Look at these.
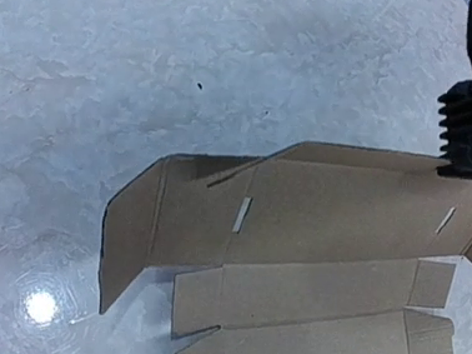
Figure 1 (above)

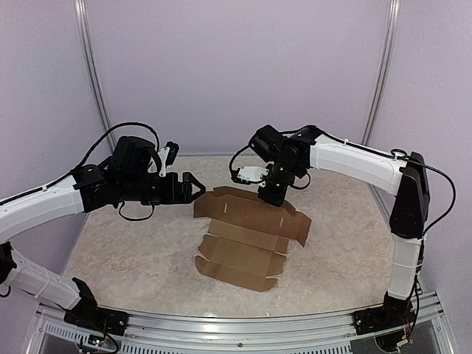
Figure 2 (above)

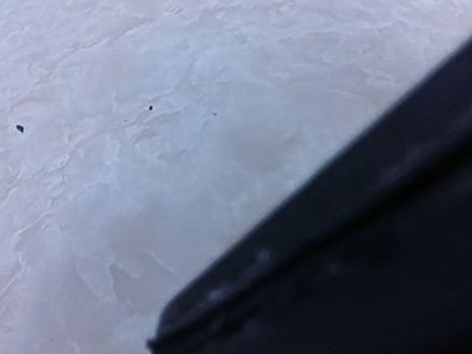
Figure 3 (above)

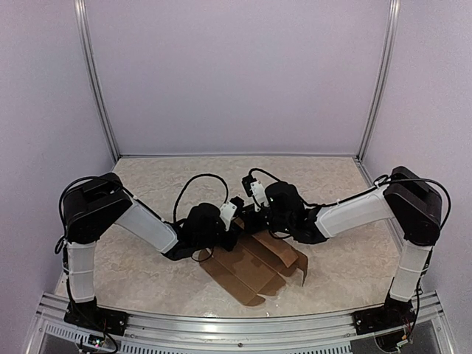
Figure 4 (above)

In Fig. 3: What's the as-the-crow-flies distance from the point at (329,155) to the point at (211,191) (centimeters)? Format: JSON {"value_cm": 4.9}
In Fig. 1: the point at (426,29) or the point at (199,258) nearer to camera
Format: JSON {"value": "point at (199,258)"}
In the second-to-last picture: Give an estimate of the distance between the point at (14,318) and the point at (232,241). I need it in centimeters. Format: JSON {"value_cm": 8.4}
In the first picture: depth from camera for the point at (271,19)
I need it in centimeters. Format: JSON {"value_cm": 45.7}
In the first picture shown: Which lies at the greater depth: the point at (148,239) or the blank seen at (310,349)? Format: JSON {"value": "blank seen at (310,349)"}
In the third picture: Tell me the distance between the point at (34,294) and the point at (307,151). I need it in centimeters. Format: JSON {"value_cm": 11.8}
